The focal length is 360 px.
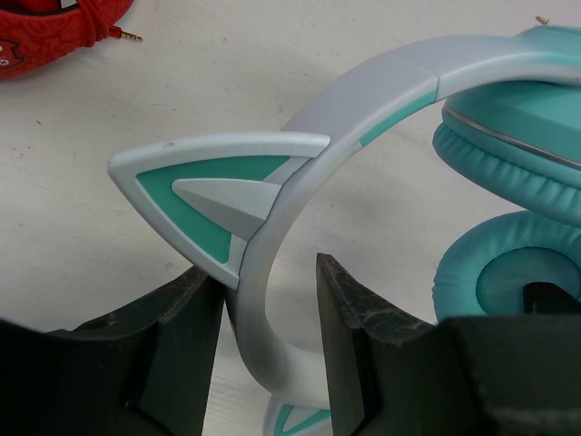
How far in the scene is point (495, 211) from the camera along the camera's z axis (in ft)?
1.19

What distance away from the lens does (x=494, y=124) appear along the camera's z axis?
0.12 m

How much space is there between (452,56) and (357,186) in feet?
0.71

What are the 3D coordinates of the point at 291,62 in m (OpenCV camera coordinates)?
(0.007, -0.134, 0.299)

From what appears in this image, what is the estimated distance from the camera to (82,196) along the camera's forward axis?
0.775 ft

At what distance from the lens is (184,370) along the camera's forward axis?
0.290 feet

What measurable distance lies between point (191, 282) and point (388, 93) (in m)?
0.08

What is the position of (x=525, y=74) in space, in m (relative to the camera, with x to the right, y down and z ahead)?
(0.068, -0.041, 0.099)

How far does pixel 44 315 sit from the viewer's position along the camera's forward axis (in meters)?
0.22

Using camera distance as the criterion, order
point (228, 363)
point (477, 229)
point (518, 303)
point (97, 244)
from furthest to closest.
point (228, 363) → point (97, 244) → point (477, 229) → point (518, 303)

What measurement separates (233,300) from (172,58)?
0.727 feet

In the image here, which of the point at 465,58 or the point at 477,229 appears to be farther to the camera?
the point at 477,229

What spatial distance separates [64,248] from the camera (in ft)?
0.75

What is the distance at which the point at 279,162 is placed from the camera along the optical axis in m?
0.09

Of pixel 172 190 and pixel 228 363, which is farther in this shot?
pixel 228 363

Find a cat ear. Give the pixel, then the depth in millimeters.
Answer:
(209,182), 89 millimeters

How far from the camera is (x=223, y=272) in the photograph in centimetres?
10.4

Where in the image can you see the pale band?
(250, 309)

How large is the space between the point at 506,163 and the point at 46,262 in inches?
10.00
